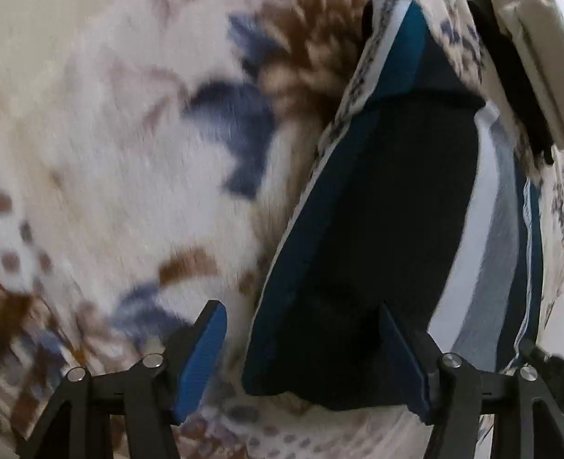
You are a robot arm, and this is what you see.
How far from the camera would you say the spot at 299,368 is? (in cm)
Looks like 12.2 centimetres.

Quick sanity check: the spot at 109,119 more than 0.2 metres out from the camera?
no

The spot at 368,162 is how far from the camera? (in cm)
12.8 centimetres from the camera.

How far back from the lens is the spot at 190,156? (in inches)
The depth is 4.8 inches.

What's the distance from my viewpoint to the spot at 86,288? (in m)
0.105 metres or so.

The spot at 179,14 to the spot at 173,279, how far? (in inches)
Close to 5.3 inches.

